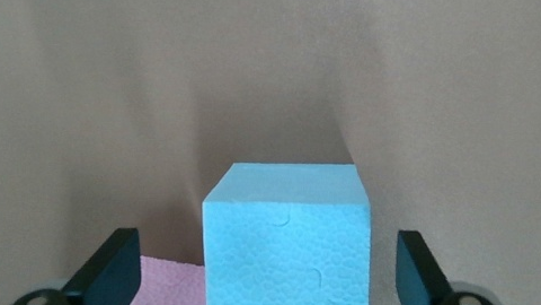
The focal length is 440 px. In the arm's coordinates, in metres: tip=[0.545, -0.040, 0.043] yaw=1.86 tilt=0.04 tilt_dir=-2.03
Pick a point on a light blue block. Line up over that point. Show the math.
Light blue block: at (285, 225)
Spot straight below the gripper: (268, 255)
Offset right in the picture ≈ 0.008 m
Offset up in the picture ≈ 0.015 m
Picture right, in the arm's axes = (cos(yaw), sin(yaw)) = (cos(1.86), sin(1.86)) = (-0.285, 0.958)
Picture up, in the arm's axes = (-sin(yaw), cos(yaw)) = (-0.958, -0.285)
Move = offset right · picture right + offset up · picture up = 0.008 · (-0.285, 0.958) + 0.015 · (-0.958, -0.285) = (-0.017, 0.003) m
Target = tip + move = (0.545, -0.040) + (-0.017, 0.003) = (0.528, -0.037) m
Distance to move = √((-0.017)² + 0.003²) = 0.017 m
Lined up already (within 0.02 m)? 0.017 < 0.02, so yes
